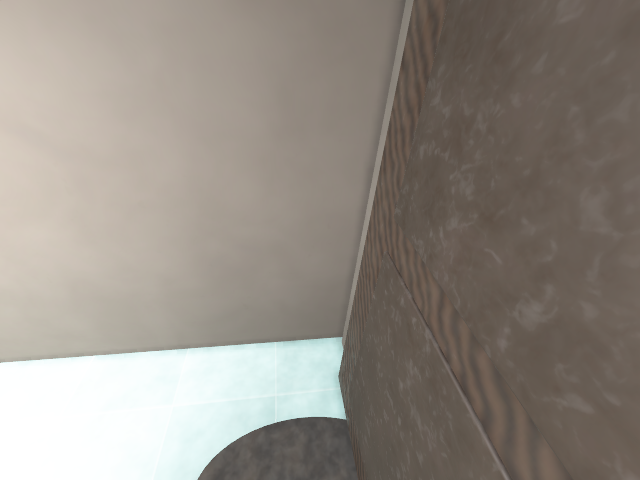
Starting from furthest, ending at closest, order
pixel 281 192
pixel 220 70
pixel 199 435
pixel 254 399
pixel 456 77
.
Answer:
pixel 254 399
pixel 199 435
pixel 281 192
pixel 220 70
pixel 456 77

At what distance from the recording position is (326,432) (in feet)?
3.976

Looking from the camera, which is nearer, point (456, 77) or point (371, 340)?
point (456, 77)

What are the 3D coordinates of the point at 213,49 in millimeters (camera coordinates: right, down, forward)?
(-296, -529, 767)

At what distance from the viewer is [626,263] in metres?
0.227

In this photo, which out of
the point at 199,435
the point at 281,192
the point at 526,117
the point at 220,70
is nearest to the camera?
the point at 526,117

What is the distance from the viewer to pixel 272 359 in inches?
58.24

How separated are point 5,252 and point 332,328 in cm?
142.9

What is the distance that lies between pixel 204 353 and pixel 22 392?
2.551ft

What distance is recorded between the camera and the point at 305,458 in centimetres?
113.0

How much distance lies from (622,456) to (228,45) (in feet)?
3.386

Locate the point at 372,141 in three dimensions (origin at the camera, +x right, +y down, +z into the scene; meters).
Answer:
(0.186, -0.348, 0.977)

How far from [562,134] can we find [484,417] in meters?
0.384

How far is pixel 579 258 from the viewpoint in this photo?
263 millimetres

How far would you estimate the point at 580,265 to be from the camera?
10.32 inches

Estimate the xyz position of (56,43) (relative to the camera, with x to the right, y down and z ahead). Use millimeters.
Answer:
(-683, -509, 717)

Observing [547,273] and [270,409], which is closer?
[547,273]

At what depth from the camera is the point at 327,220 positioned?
1143mm

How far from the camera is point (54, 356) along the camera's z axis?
4.565 ft

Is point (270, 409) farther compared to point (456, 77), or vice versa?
point (270, 409)

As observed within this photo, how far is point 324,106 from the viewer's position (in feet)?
2.920

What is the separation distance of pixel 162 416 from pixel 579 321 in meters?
1.520

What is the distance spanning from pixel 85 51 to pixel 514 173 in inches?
40.73
